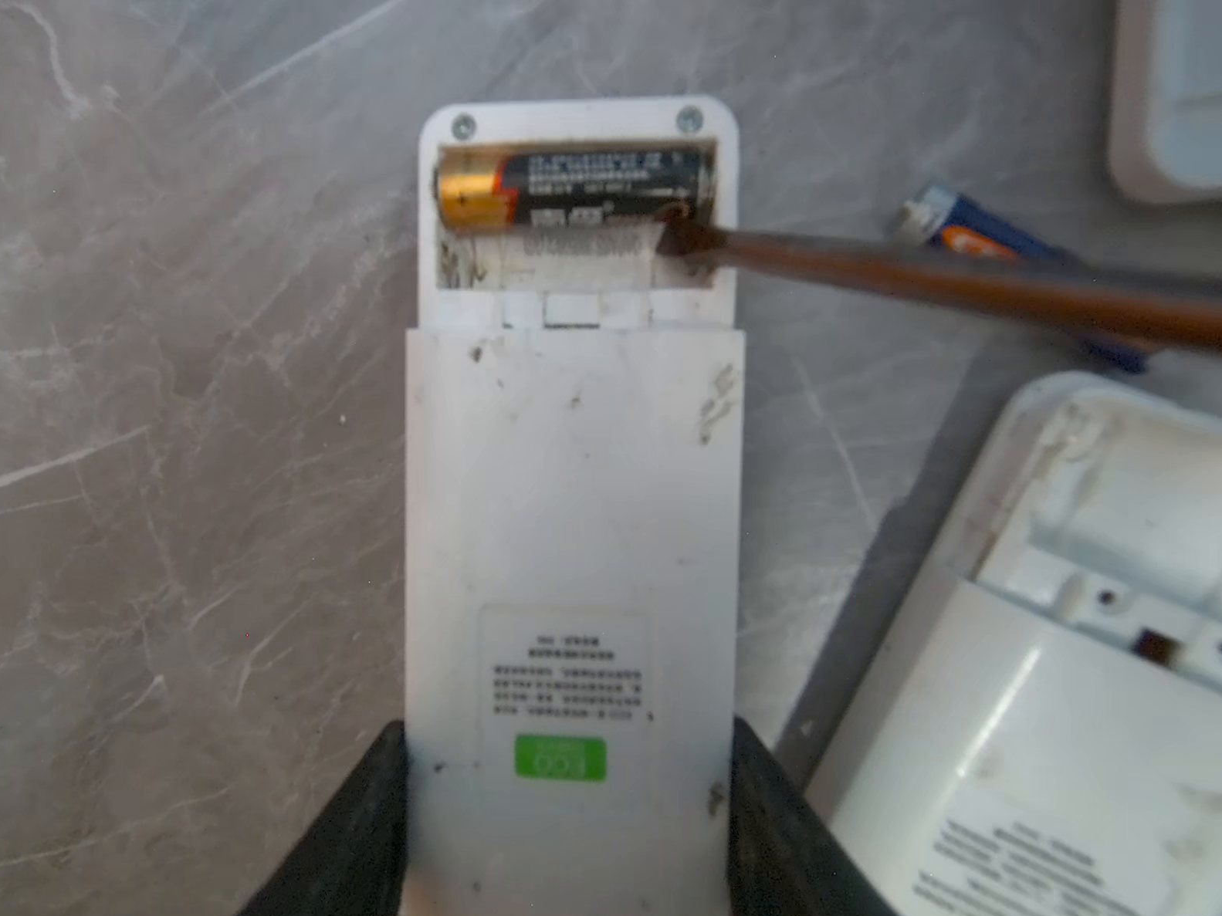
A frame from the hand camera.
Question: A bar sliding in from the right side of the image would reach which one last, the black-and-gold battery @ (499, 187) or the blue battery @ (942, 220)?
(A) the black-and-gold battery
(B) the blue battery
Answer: A

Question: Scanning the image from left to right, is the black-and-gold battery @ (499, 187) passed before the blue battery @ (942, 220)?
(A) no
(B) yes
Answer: B

